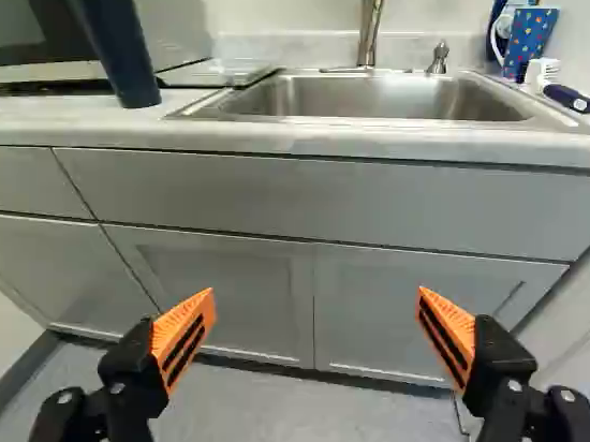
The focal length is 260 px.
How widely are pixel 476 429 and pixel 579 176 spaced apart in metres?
0.69

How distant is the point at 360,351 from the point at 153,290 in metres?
0.56

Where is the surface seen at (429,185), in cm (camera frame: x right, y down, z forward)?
(19.9, -5.3, 36.6)

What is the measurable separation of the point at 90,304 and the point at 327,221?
76.3cm

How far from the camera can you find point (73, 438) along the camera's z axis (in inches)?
3.73

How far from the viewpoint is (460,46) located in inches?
27.31

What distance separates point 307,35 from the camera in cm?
76.4

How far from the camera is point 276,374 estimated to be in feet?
2.62

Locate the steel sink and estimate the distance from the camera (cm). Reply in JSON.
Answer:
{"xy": [389, 99], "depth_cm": 68.5}

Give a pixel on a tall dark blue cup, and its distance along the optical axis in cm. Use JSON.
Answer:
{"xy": [119, 46], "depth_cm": 41.8}

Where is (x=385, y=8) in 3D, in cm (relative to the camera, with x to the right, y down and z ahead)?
(24.9, -58.4, 70.9)

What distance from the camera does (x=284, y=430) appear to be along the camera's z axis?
2.227ft

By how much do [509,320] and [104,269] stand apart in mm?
930

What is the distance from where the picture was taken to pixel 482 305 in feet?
1.51

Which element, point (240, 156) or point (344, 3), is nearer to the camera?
point (240, 156)

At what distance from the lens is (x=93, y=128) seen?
0.42 metres

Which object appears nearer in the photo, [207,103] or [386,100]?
[207,103]

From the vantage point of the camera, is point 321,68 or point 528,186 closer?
point 528,186

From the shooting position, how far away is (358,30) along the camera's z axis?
74.9 centimetres

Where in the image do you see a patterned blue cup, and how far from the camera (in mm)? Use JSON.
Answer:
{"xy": [528, 40], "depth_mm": 532}
